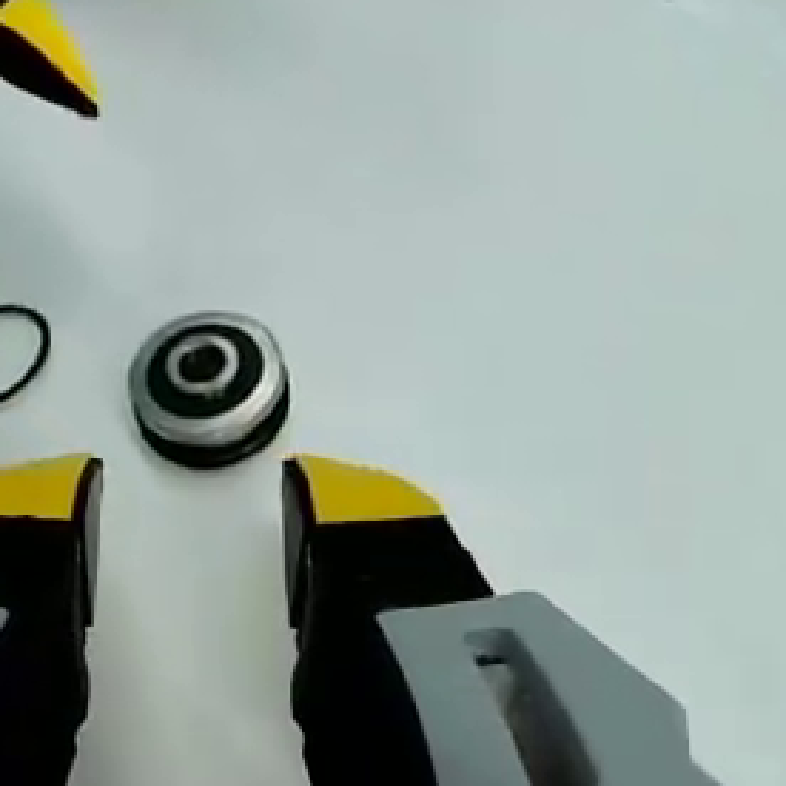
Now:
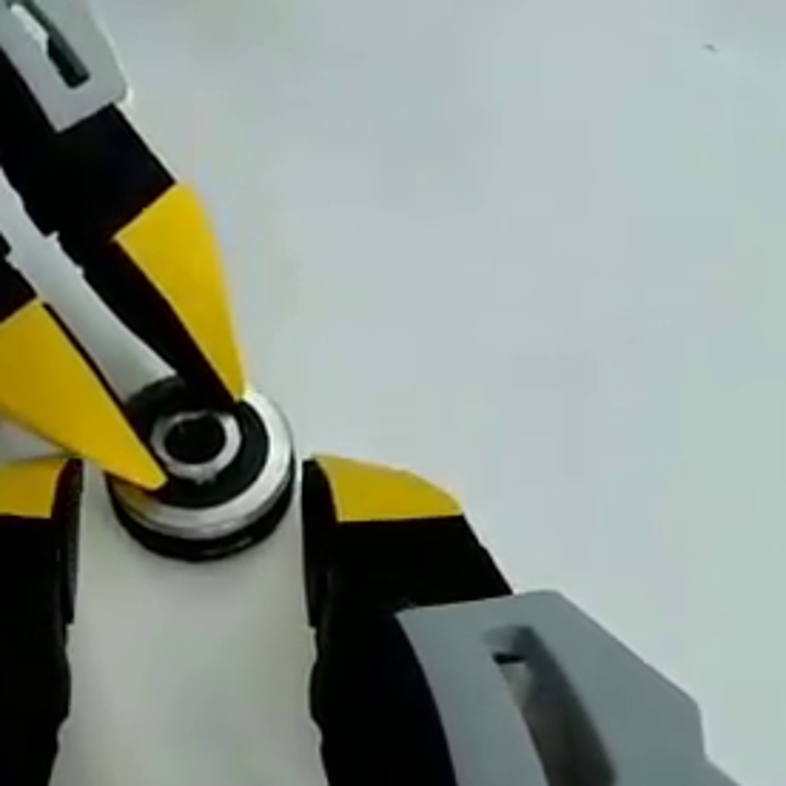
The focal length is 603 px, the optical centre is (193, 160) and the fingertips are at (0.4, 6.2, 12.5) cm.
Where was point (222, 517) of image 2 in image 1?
[227, 424]
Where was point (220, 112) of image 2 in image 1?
[207, 107]
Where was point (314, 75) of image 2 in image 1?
[292, 64]
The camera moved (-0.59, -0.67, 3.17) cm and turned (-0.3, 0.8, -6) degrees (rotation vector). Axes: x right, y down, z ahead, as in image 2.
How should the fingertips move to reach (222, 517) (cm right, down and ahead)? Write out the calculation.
Match in image 1: (227, 424)
Lens distortion: too large to triangulate
Depth ≈ 10.6 cm
Right of the camera ≈ 0.6 cm
Down from the camera ≈ 7.2 cm
Offset = (right, down, depth) - fingertips = (0.6, 7.2, 10.6) - (0.4, 6.2, 12.5) = (0.2, 1.0, -1.9) cm
If I closed now, would that point be between the fingertips? maybe
